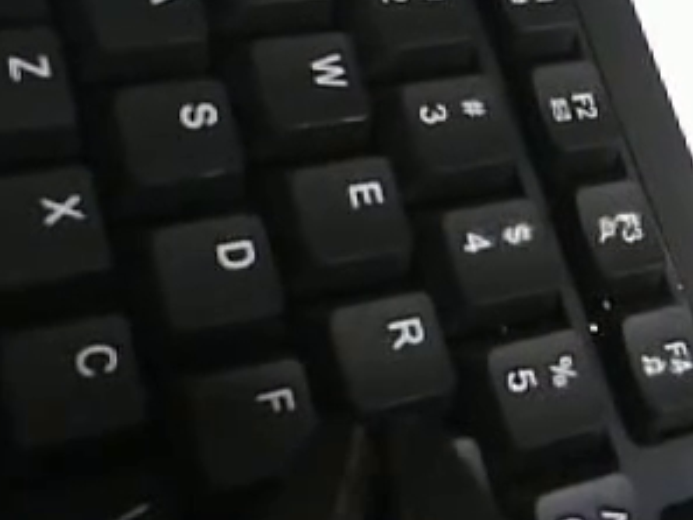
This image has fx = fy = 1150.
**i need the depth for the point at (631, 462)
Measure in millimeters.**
153 mm

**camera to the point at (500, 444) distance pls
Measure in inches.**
5.7 in

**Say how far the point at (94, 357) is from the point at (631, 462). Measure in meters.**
0.071 m

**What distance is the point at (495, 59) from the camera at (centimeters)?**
16.7 cm

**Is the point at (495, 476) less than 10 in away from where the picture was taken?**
Yes

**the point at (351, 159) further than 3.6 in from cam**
Yes

